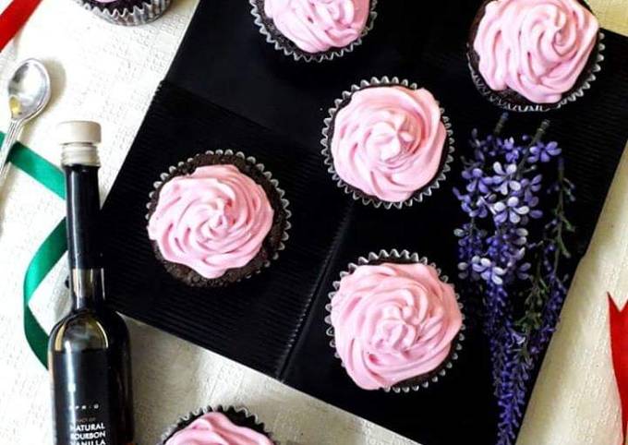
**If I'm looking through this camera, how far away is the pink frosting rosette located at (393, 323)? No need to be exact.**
approx. 614 mm

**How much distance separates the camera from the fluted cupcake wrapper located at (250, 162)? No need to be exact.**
approx. 652 mm

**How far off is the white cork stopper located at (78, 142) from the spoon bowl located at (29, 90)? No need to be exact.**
approx. 78 mm

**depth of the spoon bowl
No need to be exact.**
approx. 671 mm

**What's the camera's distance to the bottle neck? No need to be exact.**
approx. 606 mm

